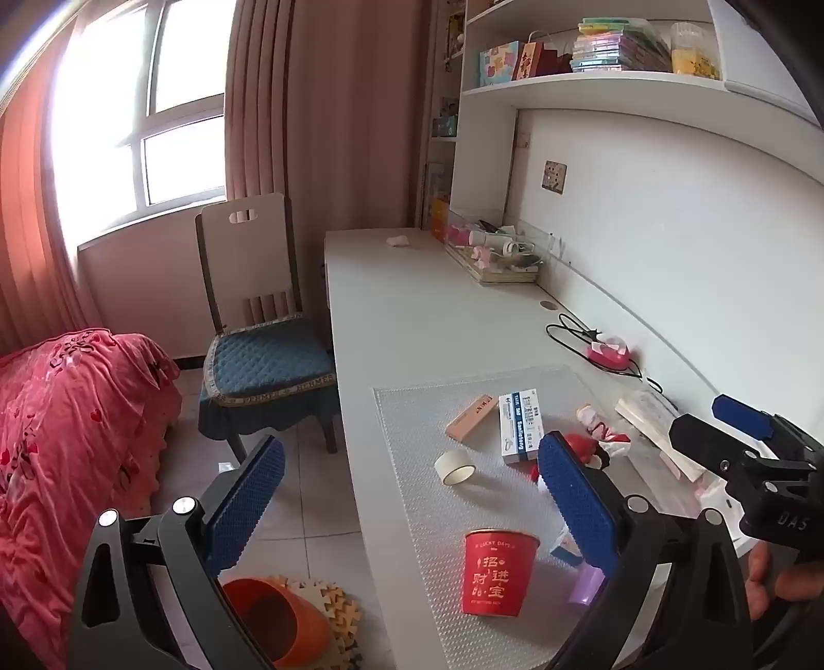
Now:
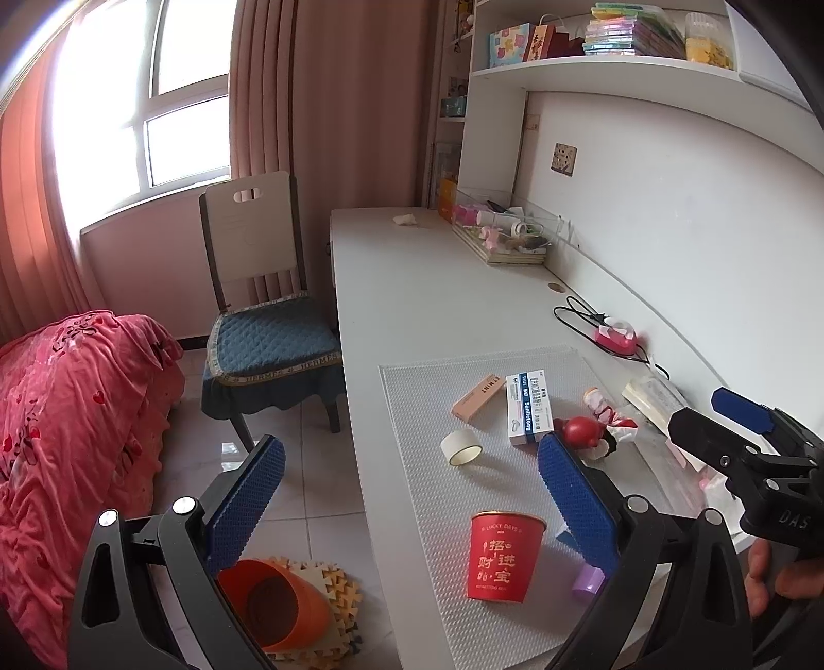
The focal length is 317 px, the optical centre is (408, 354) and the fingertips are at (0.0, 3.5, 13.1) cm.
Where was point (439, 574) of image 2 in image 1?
[435, 590]
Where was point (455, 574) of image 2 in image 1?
[450, 590]
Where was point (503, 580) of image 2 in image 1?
[497, 595]
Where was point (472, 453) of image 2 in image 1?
[465, 473]
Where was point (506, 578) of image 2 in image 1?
[500, 593]
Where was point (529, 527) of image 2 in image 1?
[522, 543]
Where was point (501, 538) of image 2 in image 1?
[495, 555]
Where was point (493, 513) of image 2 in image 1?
[487, 531]
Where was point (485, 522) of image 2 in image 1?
[479, 540]
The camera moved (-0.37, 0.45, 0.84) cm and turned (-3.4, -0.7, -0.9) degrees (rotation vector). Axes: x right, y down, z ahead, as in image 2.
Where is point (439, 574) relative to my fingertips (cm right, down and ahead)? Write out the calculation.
Same point in image 1: (435, 590)
Lens distortion: too large to triangulate
Depth by eye ≈ 24.3 cm
Right of the camera ≈ 2.9 cm
Down from the camera ≈ 20.5 cm
From the fingertips = (right, down, depth) - fingertips = (2.9, 20.5, 24.3) - (0.0, 3.5, 13.1) = (2.9, 17.0, 11.2) cm
Would the fingertips close on that exact spot? no
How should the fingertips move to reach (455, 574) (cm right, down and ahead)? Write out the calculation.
Same point in image 1: (450, 590)
Lens distortion: too large to triangulate
Depth by eye ≈ 24.3 cm
Right of the camera ≈ 4.4 cm
Down from the camera ≈ 20.6 cm
From the fingertips = (right, down, depth) - fingertips = (4.4, 20.6, 24.3) - (0.0, 3.5, 13.1) = (4.4, 17.1, 11.2) cm
Would the fingertips close on that exact spot? no
